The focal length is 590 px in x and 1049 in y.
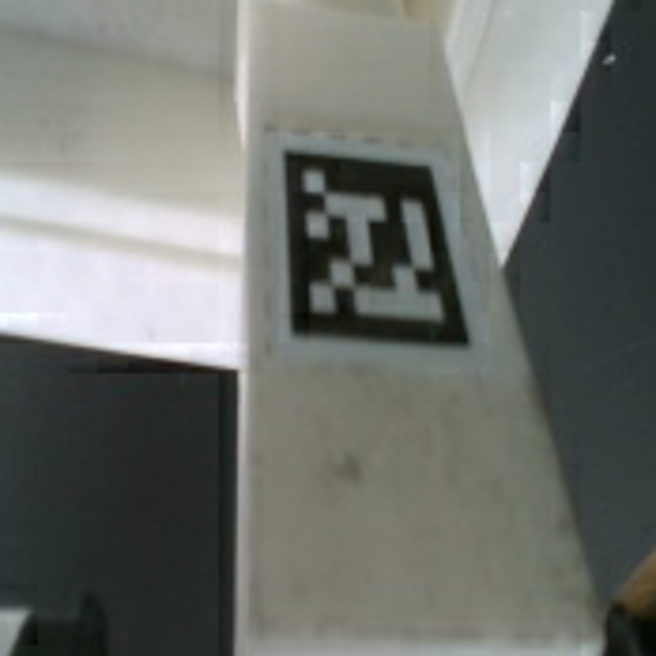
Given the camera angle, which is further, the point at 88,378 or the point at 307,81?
the point at 88,378

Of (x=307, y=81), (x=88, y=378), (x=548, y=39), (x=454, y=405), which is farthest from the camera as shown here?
(x=88, y=378)

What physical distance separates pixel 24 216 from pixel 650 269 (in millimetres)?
174

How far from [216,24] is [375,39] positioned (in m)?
0.049

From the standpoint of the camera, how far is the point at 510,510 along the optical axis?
5.7 cm

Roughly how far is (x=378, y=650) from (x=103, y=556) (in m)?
0.219

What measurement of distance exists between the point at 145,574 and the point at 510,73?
201 millimetres

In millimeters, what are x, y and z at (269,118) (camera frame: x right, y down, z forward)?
(-8, -16, 82)

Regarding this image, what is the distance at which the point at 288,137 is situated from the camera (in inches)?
3.16

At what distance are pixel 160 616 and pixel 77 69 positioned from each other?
0.182 metres

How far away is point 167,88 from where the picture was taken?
0.433 feet

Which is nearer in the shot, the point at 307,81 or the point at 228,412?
the point at 307,81

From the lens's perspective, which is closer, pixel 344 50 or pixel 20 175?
pixel 344 50

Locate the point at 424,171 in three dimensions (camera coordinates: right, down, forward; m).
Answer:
(0.013, -0.012, 0.081)

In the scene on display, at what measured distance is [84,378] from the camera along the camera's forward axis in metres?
0.188

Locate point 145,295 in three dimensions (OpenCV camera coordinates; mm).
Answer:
(-41, -4, 132)

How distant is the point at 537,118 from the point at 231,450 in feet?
0.431

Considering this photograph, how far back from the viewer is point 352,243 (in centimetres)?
7.2

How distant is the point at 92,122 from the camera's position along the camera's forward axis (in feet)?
0.404

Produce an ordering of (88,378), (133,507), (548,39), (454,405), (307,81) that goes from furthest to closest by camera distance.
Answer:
(133,507)
(88,378)
(548,39)
(307,81)
(454,405)

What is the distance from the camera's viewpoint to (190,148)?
12.7 centimetres

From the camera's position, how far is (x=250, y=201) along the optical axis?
0.073 metres

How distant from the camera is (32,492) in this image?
0.216m
